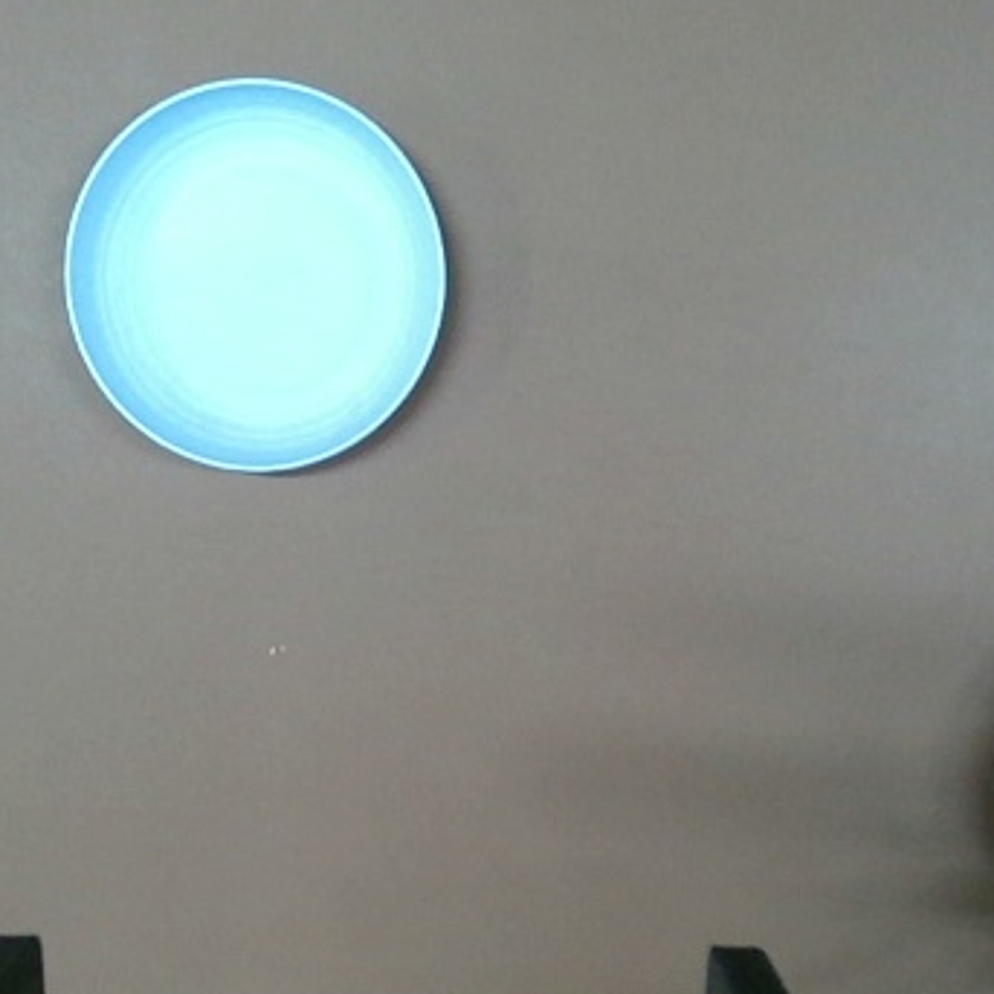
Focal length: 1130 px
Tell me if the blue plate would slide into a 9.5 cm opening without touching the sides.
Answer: no
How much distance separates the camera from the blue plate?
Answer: 59.8 cm
